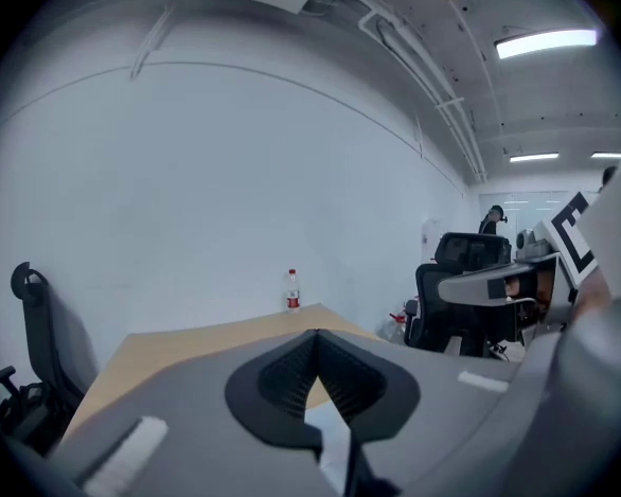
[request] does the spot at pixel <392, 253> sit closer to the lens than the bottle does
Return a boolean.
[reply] false
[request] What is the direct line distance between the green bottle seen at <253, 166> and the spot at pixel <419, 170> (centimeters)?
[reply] I can't see the green bottle here.
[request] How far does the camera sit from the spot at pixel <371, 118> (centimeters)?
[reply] 110.0 centimeters
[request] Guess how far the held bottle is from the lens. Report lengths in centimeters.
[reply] I can't spot any held bottle.
